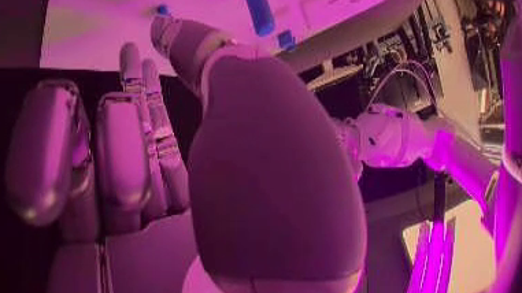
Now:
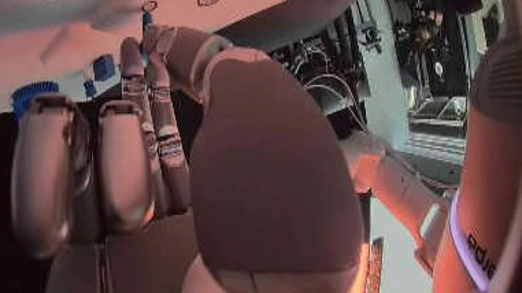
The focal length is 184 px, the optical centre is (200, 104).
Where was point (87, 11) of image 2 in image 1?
out of view
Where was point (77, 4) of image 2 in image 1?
out of view
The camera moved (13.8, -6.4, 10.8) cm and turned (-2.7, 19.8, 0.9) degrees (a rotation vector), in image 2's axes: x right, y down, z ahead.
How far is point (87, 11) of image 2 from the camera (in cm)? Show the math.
Same point in image 1: out of view, so can't triangulate
Estimated depth ≈ 10.7 cm
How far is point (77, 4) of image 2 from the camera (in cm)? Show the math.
Same point in image 1: out of view, so can't triangulate
Estimated depth ≈ 9.8 cm
